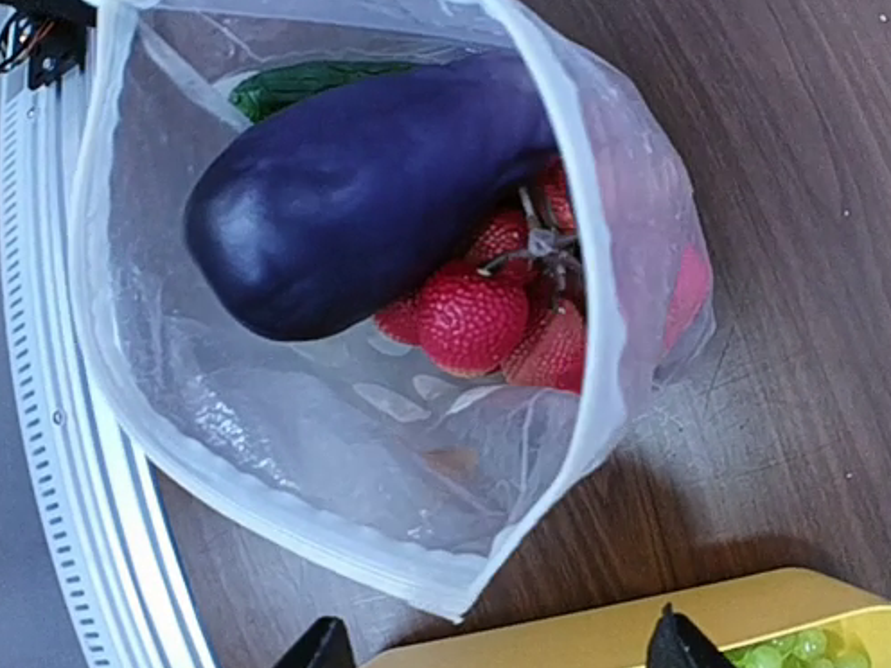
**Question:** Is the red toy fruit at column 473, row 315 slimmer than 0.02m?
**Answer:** No

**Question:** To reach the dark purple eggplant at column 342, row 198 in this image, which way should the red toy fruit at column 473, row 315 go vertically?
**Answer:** up

